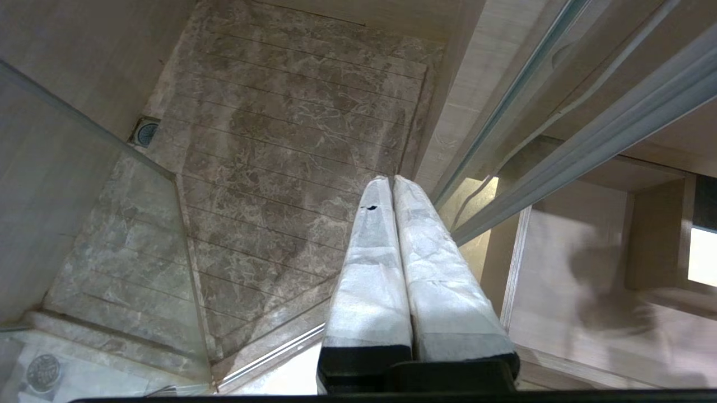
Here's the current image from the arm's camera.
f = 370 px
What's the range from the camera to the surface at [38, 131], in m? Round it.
About 0.52 m.
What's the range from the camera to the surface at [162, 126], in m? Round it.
About 1.01 m.
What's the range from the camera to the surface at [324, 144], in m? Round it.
About 1.01 m.
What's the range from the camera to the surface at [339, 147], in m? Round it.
About 1.01 m.
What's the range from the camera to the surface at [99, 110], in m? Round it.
About 0.89 m.
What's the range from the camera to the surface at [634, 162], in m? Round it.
About 0.61 m.
